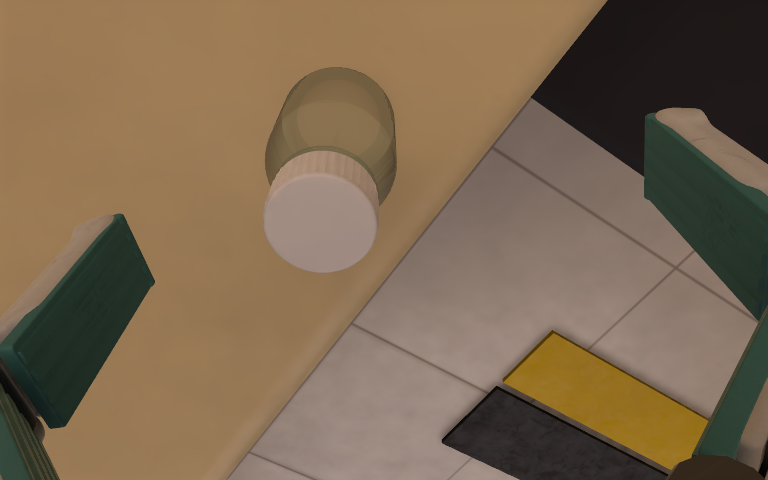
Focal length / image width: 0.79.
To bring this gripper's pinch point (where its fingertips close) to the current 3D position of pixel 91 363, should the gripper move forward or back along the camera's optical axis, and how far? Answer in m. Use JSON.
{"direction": "back", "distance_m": 0.025}

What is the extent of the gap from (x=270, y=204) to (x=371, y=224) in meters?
0.028

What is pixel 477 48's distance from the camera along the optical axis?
0.745ft

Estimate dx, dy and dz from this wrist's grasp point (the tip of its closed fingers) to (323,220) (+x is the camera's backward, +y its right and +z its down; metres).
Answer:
(0.005, -0.016, 0.005)

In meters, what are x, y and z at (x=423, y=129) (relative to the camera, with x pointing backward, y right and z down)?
(-0.243, 0.016, -0.044)

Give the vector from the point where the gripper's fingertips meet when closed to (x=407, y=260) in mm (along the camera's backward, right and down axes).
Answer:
(-980, 45, 49)

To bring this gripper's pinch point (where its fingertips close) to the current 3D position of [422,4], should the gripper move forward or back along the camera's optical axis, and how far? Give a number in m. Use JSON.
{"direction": "forward", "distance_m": 0.047}

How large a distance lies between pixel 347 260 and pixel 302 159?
0.031 meters

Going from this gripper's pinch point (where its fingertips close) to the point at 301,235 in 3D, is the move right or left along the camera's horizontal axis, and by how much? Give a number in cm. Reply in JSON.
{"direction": "left", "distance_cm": 2.2}

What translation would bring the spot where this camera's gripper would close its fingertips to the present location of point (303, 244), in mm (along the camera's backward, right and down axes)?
(1, -22, 12)

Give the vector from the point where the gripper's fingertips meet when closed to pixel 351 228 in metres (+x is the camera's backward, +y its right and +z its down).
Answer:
(0.004, -0.008, 0.007)

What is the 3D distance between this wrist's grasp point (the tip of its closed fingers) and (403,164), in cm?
8.2

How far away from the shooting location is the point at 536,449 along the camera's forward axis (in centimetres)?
139.8

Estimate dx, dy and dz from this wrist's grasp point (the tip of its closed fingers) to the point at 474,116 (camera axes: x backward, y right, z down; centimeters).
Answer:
(-6.8, 3.6, -3.8)

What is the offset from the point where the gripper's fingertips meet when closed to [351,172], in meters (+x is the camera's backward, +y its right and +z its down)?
(0.005, -0.008, -0.008)

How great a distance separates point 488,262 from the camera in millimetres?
1155

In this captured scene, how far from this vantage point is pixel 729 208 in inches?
4.81

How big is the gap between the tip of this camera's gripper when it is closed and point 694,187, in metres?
0.079

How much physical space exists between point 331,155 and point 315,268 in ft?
0.106

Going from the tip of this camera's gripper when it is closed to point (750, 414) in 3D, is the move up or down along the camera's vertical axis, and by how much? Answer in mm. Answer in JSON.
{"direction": "down", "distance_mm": 32}
